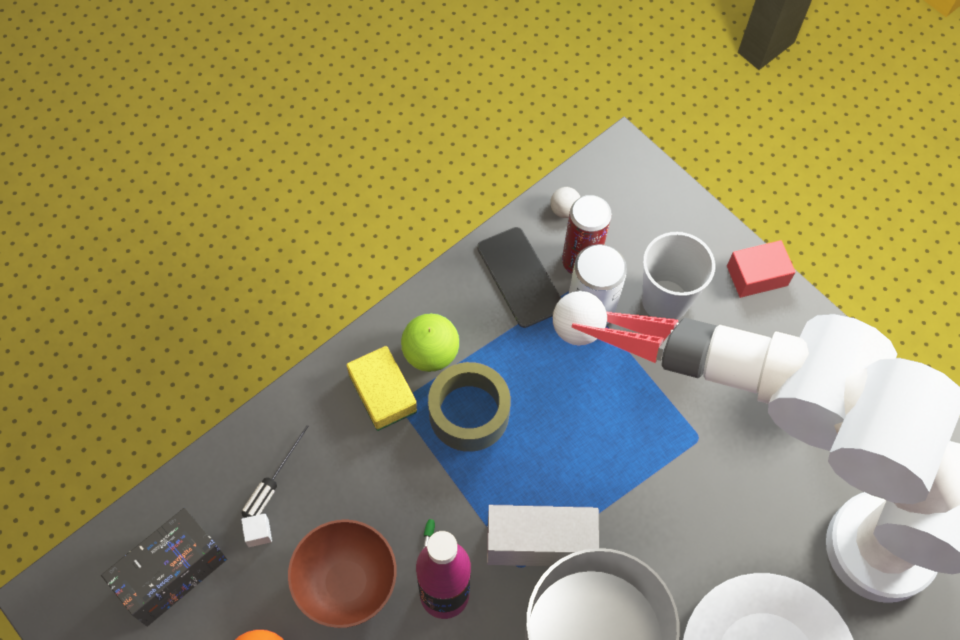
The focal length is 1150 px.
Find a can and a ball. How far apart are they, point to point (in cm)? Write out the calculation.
Can: at (585, 227), depth ≈ 145.0 cm
Ball: at (563, 201), depth ≈ 157.4 cm
Gap across the image ≈ 4.9 cm
Depth gap = 157.4 - 145.0 = 12.4 cm
Distance = sqrt(gap across the image^2 + depth gap^2) = sqrt(4.9^2 + 12.4^2) = 13.3 cm
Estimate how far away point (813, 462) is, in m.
1.460
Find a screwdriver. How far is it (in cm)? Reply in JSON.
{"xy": [265, 490], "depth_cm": 141.1}
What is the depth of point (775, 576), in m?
1.377
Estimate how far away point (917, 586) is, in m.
1.359
